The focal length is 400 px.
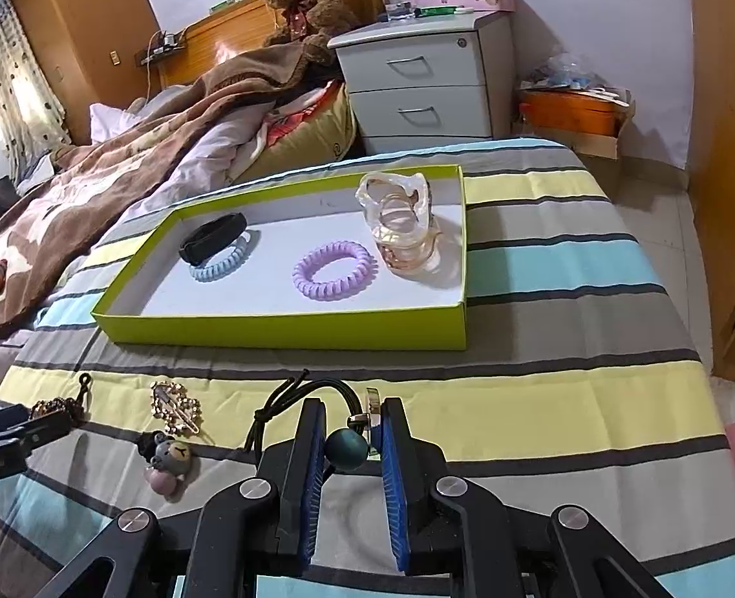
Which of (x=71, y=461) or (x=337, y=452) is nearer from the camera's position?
(x=337, y=452)

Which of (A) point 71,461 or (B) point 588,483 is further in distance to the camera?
(A) point 71,461

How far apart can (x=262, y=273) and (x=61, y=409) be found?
183 mm

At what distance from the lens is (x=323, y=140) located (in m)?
1.008

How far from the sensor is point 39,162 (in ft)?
5.934

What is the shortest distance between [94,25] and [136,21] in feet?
0.875

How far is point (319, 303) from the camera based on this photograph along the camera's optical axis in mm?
253

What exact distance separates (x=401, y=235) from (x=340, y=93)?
981mm

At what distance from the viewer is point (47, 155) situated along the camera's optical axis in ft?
6.029

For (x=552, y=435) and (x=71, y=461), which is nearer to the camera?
(x=552, y=435)

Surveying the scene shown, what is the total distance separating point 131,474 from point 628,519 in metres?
0.257

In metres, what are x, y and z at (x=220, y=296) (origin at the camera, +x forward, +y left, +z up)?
(0.285, 0.110, 0.003)

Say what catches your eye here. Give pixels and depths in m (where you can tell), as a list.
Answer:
- grey nightstand (425, 84): 0.889 m
- teal bead (347, 446): 0.116 m
- purple coil tie (333, 270)
- lime-green tray (286, 325): 0.212 m

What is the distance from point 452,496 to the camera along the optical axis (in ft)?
0.247

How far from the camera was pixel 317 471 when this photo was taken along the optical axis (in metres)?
0.089

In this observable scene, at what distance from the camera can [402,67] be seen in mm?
881

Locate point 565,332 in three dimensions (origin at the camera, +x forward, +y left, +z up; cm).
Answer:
(19.5, -10.7, -1.7)

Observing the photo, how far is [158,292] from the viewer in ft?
1.024
